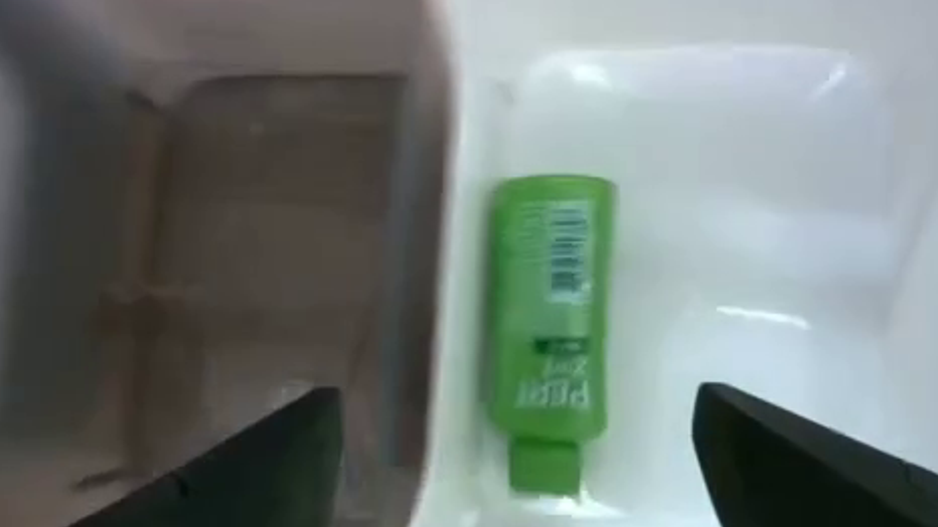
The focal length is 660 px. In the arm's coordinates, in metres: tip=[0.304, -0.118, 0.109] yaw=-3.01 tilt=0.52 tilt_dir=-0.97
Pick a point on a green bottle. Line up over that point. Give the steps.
Green bottle: at (550, 328)
Spot straight below the gripper: (586, 401)
Gap right in the picture ≈ -0.010 m
Gap up in the picture ≈ 0.023 m
Picture right, in the arm's axes = (cos(yaw), sin(yaw)) = (cos(-3.01), sin(-3.01)) = (-0.991, -0.131)
Picture up, in the arm's axes = (-sin(yaw), cos(yaw)) = (0.131, -0.991)
Move = gap right × picture right + gap up × picture up = -0.010 × (-0.991, -0.131) + 0.023 × (0.131, -0.991) = (0.013, -0.021) m
New position = tip + move = (0.304, -0.118) + (0.013, -0.021) = (0.317, -0.139) m
Distance to move = √(0.013² + (-0.021)²) = 0.025 m
Already lined up (within 0.02 m)? 0.025 ≥ 0.02, so no
